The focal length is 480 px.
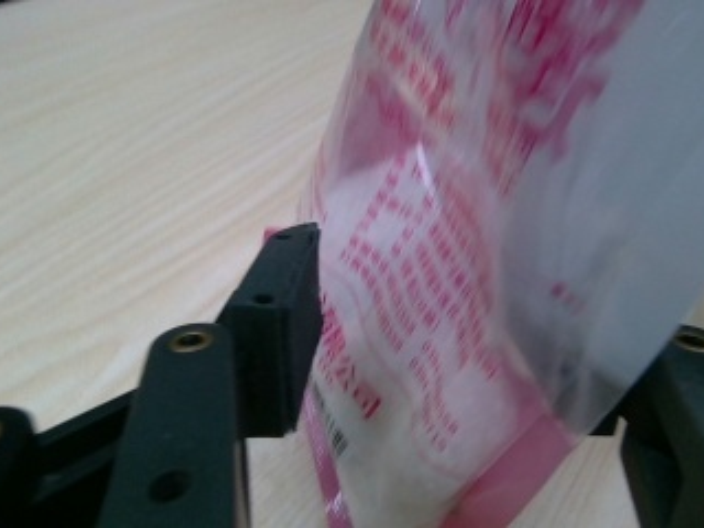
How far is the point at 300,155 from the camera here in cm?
27.0

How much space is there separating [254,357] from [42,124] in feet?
0.939

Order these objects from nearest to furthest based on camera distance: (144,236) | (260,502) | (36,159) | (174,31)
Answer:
(260,502) < (144,236) < (36,159) < (174,31)

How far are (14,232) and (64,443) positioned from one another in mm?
207

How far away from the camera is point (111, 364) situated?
7.34 inches

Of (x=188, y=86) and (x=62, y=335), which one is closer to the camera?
(x=62, y=335)

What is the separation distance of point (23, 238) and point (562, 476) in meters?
0.249

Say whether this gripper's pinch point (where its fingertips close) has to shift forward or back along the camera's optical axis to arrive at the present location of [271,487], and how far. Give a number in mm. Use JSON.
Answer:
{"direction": "forward", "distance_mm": 43}

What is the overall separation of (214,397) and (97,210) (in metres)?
0.212

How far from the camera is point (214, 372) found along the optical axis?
0.225ft

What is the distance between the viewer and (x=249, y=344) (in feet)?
0.263

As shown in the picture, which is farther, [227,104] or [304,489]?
[227,104]

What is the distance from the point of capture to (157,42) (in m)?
0.364

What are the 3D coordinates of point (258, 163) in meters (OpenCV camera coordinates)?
(-0.051, -0.055, 0.266)

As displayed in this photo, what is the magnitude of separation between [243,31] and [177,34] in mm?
50

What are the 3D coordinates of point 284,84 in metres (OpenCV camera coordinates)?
(-0.044, -0.119, 0.321)

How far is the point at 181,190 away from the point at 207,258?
0.171 feet

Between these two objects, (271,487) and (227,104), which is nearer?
(271,487)

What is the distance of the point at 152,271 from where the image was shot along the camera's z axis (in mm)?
216

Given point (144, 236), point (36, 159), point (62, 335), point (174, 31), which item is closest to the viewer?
point (62, 335)

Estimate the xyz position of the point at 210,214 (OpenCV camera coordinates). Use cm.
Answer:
(-6.9, -2.4, 23.9)

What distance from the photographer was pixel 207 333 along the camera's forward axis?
3.06 inches

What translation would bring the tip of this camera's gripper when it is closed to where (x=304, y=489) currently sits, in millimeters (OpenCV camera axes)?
(-32, 65, 42)

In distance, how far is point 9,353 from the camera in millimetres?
190

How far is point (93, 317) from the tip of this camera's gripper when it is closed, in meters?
0.151

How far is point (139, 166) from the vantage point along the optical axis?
0.871 feet

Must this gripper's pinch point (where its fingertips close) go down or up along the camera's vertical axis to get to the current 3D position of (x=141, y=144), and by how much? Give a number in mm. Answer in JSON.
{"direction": "up", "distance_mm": 76}
